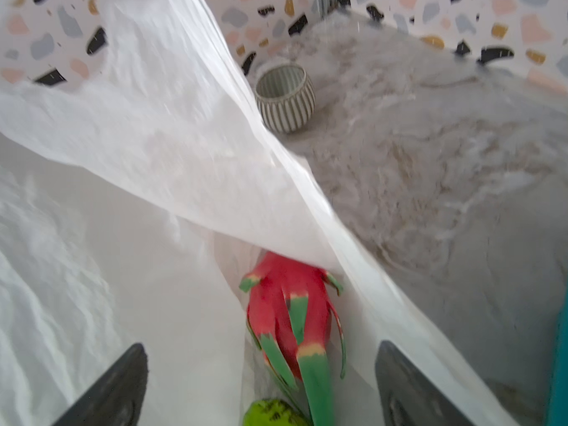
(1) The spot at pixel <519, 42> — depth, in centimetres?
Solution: 43.4
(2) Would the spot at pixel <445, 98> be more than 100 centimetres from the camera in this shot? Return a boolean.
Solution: false
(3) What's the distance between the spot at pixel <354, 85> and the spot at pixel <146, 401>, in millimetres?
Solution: 533
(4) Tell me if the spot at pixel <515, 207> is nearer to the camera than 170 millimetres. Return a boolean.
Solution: false
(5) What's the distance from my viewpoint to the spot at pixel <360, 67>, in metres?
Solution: 0.529
